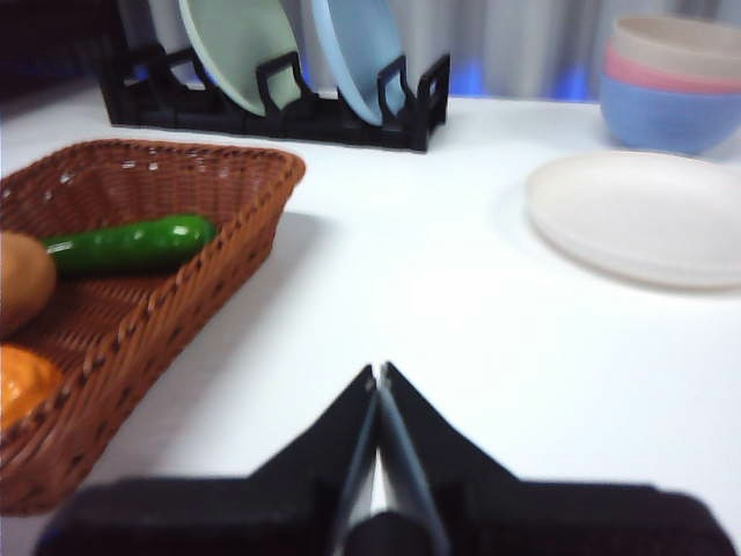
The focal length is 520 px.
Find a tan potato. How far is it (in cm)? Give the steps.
Location: (29, 271)
Edges: (28, 236), (28, 321)
Apparent size = 321 - 236 = 85 px
Physical size: about 4.7 cm
Depth = focal length * physical size / apparent size = 520 * 4.7 / 85 = 28.8 cm
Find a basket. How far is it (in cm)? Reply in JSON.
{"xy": [94, 182], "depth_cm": 40.2}
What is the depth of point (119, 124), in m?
0.65
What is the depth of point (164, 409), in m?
0.26
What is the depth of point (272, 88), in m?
0.63
